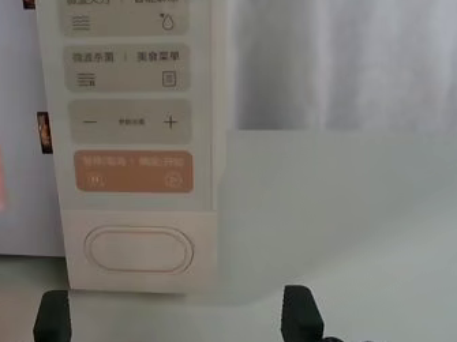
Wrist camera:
How long do you think the button is?
=> ~5.7 cm
At what distance from the camera does the button appear?
=> ~28.4 cm
